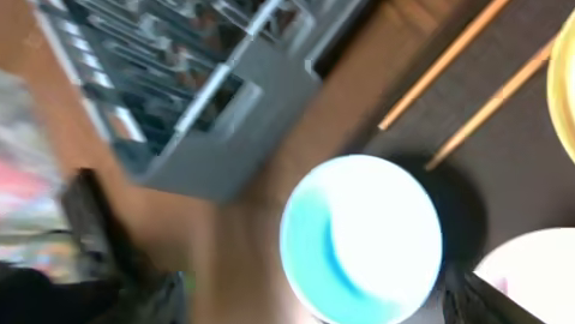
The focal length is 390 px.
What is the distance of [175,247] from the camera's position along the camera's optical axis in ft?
1.43

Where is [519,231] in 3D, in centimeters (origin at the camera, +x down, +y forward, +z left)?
(4.6, 25.3, -15.6)

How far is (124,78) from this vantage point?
0.46m

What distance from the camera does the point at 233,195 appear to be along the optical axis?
40.3 centimetres

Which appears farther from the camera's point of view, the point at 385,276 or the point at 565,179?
the point at 385,276

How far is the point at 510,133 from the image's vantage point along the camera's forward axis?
0.27 metres

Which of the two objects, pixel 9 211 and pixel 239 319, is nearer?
pixel 239 319

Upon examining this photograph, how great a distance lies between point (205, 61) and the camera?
43.1 centimetres

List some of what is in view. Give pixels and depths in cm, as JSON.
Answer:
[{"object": "light blue bowl", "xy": [361, 239], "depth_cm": 31.0}]

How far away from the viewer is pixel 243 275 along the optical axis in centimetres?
38.0

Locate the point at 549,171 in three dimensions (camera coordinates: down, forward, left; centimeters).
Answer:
(0.6, 24.9, -17.4)

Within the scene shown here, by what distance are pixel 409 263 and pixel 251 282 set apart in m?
0.16

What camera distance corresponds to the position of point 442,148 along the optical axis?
29.0 cm

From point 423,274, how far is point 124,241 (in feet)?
1.21

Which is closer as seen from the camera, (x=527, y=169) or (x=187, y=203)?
(x=527, y=169)

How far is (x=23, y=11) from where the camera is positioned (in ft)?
2.30

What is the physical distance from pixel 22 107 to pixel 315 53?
0.75 meters

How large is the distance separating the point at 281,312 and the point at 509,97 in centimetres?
25.7
